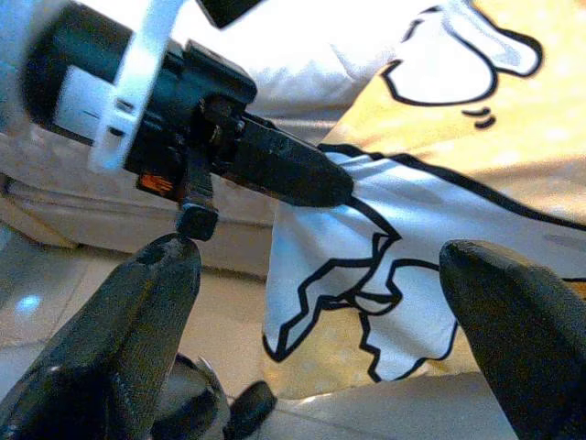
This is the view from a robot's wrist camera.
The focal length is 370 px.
Q: Which one's further back, pixel (459, 251) or pixel (93, 50)?
Options: pixel (93, 50) | pixel (459, 251)
A: pixel (93, 50)
Q: how far is pixel (170, 155) from pixel (459, 251) in real life
Options: 0.046 metres | 0.071 metres | 0.168 metres | 0.109 metres
A: 0.109 metres
Q: camera to pixel (79, 383) distance pls
Options: 0.056 metres | 0.091 metres
A: 0.056 metres
Q: I want the one farther from the camera, pixel (170, 155) or pixel (459, 272).
Options: pixel (170, 155) | pixel (459, 272)
A: pixel (170, 155)
Q: Report the depth value at pixel (315, 218).
Options: 0.049 metres | 0.024 metres | 0.099 metres | 0.200 metres
A: 0.200 metres
Q: What is the direct line distance between pixel (79, 383) and pixel (312, 112)?
Options: 0.709 metres | 0.375 metres
A: 0.375 metres
Q: If I'm looking through this camera, how far away is pixel (312, 112)?
Options: 0.057 metres | 0.210 metres | 0.401 metres | 0.110 metres
A: 0.401 metres
